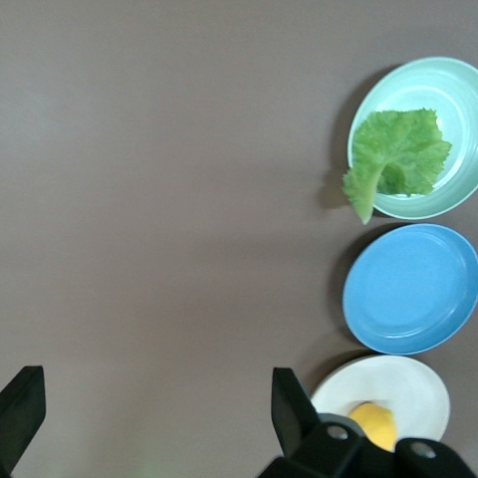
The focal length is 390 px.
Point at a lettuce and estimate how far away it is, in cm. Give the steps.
Position in the image: (399, 148)
Edges: (344, 180), (441, 133)
Size in the image = √((441 − 344)² + (180 − 133)²) = 108 px
Real size ≈ 14.3 cm
Distance = focal length × real size / size in the image = 390 × 14.3 / 108 = 51.6 cm
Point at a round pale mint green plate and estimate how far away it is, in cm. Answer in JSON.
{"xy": [445, 85], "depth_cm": 48.3}
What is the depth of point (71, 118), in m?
0.481
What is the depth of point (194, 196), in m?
0.514
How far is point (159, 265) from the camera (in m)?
0.537
